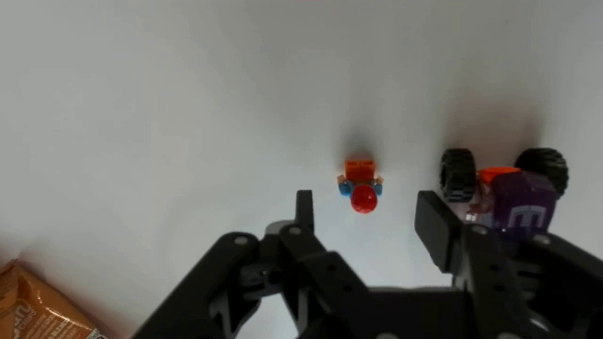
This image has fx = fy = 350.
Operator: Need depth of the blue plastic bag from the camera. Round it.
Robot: I don't see the blue plastic bag anywhere in the frame.
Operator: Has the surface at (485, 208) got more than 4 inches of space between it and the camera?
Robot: yes
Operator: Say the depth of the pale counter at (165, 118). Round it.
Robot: 7 inches
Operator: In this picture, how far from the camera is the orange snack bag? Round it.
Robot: 9 inches
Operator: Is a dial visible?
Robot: no
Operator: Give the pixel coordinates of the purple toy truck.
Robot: (525, 202)
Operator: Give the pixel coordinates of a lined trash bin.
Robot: This image doesn't seem to have a lined trash bin in it.
